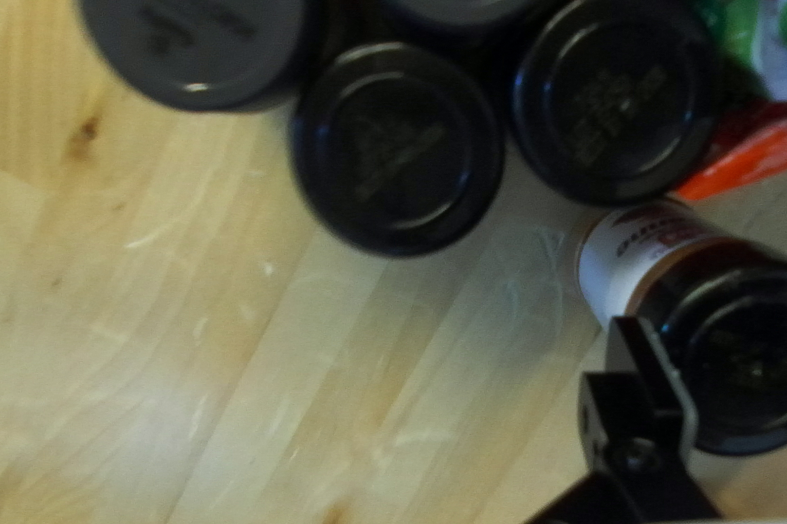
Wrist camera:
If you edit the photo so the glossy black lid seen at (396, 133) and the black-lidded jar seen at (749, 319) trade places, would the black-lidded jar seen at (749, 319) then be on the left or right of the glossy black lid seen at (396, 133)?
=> Left.
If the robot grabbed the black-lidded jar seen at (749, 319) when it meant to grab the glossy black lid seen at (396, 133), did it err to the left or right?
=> Right.
